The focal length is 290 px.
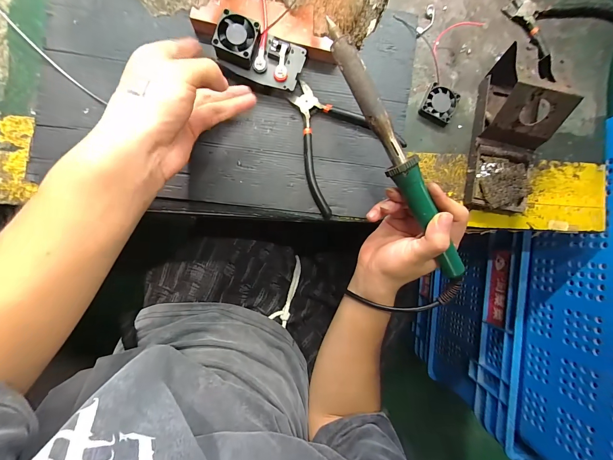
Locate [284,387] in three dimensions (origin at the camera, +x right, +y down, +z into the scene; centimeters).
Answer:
(-2.8, 20.5, 37.6)

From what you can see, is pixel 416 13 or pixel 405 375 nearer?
pixel 416 13

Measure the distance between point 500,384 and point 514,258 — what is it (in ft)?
0.78

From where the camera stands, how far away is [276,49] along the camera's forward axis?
0.31 meters

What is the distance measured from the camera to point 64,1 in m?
0.31

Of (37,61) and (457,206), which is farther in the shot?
(37,61)

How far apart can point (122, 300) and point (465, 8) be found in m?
0.73

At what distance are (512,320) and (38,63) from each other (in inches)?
30.61

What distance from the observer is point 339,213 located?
343mm

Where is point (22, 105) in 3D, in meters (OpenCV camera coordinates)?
(-0.309, -0.135, 0.313)

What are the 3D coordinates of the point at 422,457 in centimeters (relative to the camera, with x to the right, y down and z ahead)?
(46.4, 90.9, 115.4)

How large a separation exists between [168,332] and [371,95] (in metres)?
0.38

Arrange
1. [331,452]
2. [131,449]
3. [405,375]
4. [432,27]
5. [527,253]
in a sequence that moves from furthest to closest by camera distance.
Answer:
1. [405,375]
2. [527,253]
3. [432,27]
4. [331,452]
5. [131,449]

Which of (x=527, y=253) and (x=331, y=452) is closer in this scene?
(x=331, y=452)

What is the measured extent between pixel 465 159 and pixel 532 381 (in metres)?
0.41

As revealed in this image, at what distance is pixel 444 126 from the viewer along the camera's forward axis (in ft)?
1.20

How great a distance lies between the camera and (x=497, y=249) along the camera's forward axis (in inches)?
23.19

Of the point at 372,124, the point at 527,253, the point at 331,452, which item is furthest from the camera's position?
the point at 527,253

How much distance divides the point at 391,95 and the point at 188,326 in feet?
1.31

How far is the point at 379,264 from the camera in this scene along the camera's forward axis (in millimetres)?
305

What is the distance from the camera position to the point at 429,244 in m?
0.27

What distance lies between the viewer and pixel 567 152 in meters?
0.38

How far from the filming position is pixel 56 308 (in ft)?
0.73
